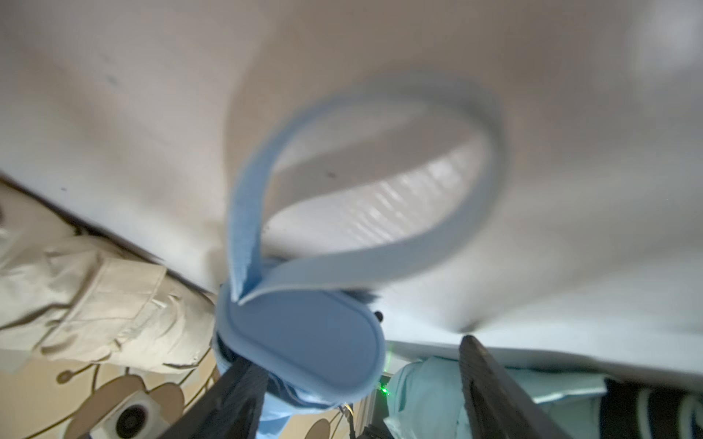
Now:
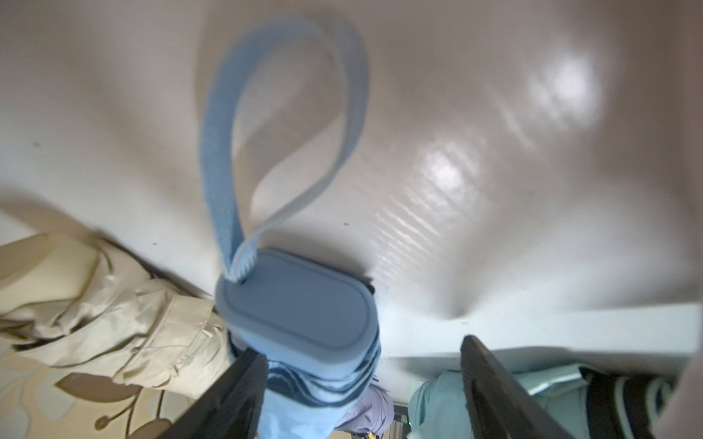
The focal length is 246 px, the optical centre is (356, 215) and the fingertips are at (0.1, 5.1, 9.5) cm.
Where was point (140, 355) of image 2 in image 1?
[62, 329]
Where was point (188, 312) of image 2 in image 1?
[129, 279]
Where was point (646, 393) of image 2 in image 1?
[679, 413]
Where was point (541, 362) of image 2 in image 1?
[548, 363]
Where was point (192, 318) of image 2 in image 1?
[136, 287]
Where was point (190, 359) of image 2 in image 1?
[137, 332]
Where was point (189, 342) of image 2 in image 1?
[134, 313]
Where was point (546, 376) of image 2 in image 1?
[559, 386]
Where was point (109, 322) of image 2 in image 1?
[5, 290]
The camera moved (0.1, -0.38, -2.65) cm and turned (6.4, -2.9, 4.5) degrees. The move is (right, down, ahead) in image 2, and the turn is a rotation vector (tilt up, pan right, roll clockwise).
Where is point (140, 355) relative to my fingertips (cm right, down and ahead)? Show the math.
In image 1: (62, 329)
Lens distortion: small
Without the rotation = (62, 329) rotated by (-6.4, 2.9, -4.5) degrees = (84, 379)
Shift in x = 84 - 140 = -56 px
Pixels from centre = 84 - 356 = -272 px
Depth = (focal length × move right - pixels from centre × move ahead) / shift = (246 × 0.1 - (-272) × (-2.65)) / (-56) = (24.6 - 720.8) / (-56) = -696.2 / (-56) = 12.4 cm
Right of the camera ≈ -10.9 cm
Down from the camera ≈ 6.6 cm
Offset = (right, down, depth) - fingertips = (-10.9, 6.6, 12.4) - (0.1, 5.1, 9.5) = (-11.0, 1.5, 2.9) cm
Between the fingers? no
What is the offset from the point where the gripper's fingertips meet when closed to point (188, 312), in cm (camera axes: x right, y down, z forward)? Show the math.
In image 1: (129, 279)
Lens distortion: small
Without the rotation = (129, 279) rotated by (-6.4, 2.9, -4.5) degrees = (149, 323)
Shift in x = 149 - 188 = -39 px
Pixels from centre = 149 - 356 = -207 px
Depth = (focal length × move right - pixels from centre × move ahead) / shift = (246 × 0.1 - (-207) × (-2.65)) / (-39) = (24.6 - 548.55) / (-39) = -523.95 / (-39) = 13.4 cm
Right of the camera ≈ -9.2 cm
Down from the camera ≈ 5.0 cm
Offset = (right, down, depth) - fingertips = (-9.2, 5.0, 13.4) - (0.1, 5.1, 9.5) = (-9.3, -0.1, 3.9) cm
Between the fingers? no
